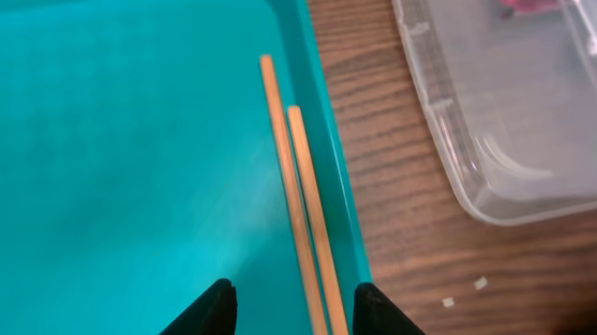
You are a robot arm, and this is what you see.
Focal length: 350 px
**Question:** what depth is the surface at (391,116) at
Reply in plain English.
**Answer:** From where the picture was taken, the surface at (391,116) is about 196 mm away.

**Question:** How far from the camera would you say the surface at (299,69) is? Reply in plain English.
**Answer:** Measured from the camera, the surface at (299,69) is 189 mm away.

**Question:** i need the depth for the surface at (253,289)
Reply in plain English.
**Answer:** The camera sees the surface at (253,289) at a depth of 171 mm.

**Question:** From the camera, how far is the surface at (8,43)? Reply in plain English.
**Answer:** From the lens, the surface at (8,43) is about 193 mm away.

